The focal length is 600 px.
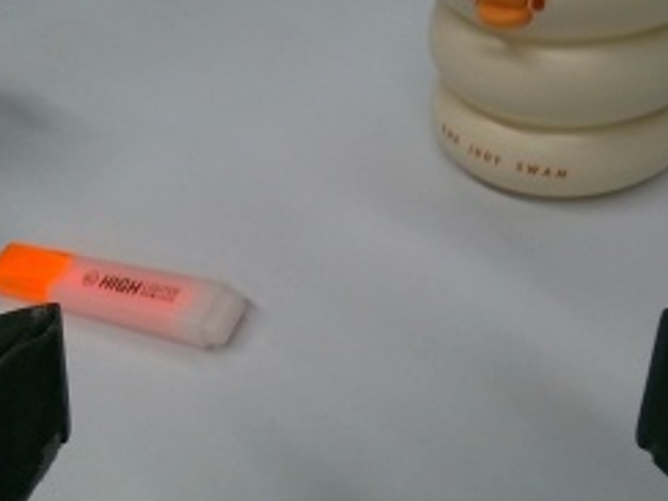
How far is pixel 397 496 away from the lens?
0.556 feet

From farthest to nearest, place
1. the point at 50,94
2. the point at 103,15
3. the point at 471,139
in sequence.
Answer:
the point at 103,15 → the point at 50,94 → the point at 471,139

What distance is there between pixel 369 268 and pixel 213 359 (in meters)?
0.068

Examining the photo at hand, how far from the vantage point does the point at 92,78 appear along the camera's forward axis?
0.374m

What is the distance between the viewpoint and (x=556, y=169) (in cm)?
21.8

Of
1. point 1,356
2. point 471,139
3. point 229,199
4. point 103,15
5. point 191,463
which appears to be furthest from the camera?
point 103,15

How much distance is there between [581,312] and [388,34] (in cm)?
20.5

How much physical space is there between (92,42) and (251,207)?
0.232 m

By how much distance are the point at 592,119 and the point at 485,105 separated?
1.39 inches

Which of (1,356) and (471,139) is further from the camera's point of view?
(471,139)

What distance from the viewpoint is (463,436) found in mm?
179

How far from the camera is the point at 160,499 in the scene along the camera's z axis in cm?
17.9

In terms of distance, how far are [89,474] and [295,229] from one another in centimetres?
12.1

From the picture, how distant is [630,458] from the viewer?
0.548ft

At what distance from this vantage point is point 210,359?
0.213 meters

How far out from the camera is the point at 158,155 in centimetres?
30.4

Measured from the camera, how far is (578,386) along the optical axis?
0.183 meters

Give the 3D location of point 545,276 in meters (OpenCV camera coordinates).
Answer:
(0.073, 0.009, 0.213)

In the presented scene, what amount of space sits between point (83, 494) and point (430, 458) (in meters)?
0.111

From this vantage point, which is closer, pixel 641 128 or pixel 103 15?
pixel 641 128

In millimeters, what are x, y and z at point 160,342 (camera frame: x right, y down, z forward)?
(-66, 35, 221)

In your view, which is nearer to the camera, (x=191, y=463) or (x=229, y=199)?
(x=191, y=463)

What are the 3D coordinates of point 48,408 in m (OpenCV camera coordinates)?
(-0.036, 0.020, 0.072)
